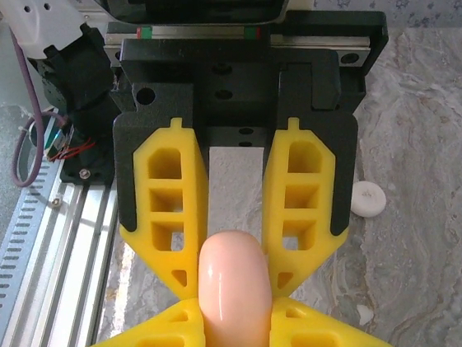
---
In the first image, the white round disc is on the right.
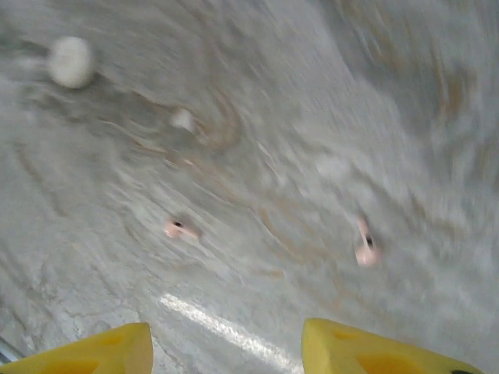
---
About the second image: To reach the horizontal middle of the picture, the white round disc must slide right.
